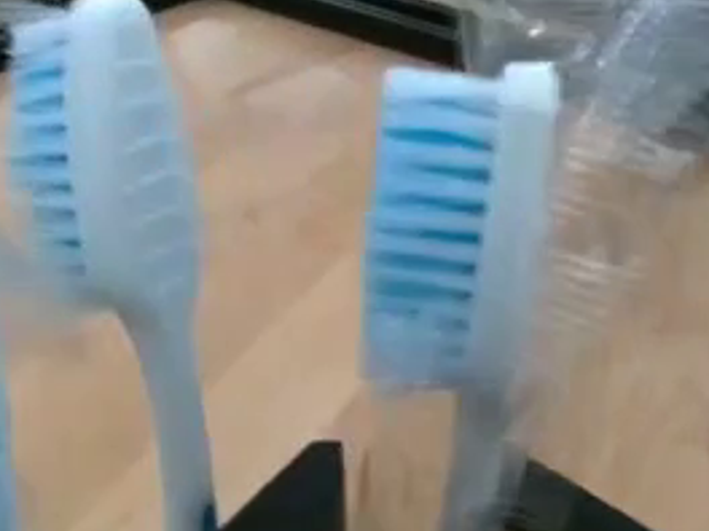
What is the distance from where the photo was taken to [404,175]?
80mm

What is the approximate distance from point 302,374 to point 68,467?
9.5 cm

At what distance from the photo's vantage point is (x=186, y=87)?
535mm

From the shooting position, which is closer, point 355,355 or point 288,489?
point 288,489

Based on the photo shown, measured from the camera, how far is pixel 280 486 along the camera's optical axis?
8.9cm

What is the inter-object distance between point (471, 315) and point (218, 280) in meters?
0.302

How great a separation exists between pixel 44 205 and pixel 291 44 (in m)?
0.561

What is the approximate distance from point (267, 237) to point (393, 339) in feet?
1.081

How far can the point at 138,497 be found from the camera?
0.268m

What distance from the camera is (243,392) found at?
31.6 cm

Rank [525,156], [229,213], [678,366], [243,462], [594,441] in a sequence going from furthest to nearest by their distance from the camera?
1. [229,213]
2. [678,366]
3. [594,441]
4. [243,462]
5. [525,156]

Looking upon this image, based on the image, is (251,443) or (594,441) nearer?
(251,443)

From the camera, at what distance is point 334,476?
9.2 cm

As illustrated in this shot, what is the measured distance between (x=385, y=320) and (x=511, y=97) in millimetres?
23

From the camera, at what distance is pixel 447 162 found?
0.260ft

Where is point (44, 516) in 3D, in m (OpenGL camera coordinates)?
(-0.094, -0.076, -0.256)

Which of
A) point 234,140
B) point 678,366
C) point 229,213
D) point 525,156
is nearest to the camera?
point 525,156

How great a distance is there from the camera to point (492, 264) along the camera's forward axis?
0.256ft

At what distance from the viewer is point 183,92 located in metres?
0.526

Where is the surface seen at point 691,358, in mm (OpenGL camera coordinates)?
(145, -40, -378)

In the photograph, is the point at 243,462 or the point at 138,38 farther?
the point at 243,462

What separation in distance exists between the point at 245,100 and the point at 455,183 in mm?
468

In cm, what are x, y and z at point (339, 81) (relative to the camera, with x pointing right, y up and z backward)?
(-1.0, 12.0, -57.8)
